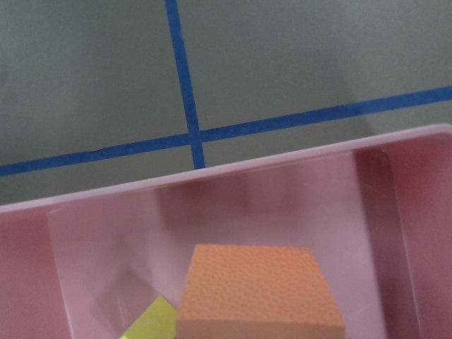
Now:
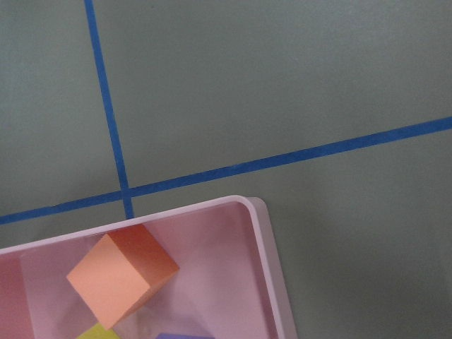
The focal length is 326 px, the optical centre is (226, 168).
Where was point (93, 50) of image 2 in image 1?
out of view
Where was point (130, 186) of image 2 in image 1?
[201, 128]
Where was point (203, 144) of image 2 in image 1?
[308, 75]
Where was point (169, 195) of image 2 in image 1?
[255, 140]
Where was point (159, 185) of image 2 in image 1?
[242, 127]
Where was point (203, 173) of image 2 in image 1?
[305, 113]
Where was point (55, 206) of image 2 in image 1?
[97, 151]
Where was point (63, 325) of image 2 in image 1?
[105, 298]
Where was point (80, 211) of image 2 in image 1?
[132, 158]
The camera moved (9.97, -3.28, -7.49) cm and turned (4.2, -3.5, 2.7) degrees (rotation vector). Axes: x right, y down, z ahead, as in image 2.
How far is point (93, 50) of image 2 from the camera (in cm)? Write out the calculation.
Same point in image 1: out of view, so can't triangulate
Estimated depth ≈ 36.4 cm
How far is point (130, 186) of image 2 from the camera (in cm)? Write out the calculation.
Same point in image 1: (201, 128)
Lens distortion: small
With the camera's turn undone = (201, 128) rotated by (-4.2, 3.5, -2.7) degrees = (220, 153)
Shift in x = 220 − 130 = 90 px
Pixels from centre = 220 − 226 = -6 px
Depth = (focal length × move right − pixels from centre × move ahead) ÷ shift = (326 × 9.97 − (-6) × (-7.49)) ÷ 90 = (3250.22 − 44.94) ÷ 90 = 3205.28 ÷ 90 = 35.6 cm
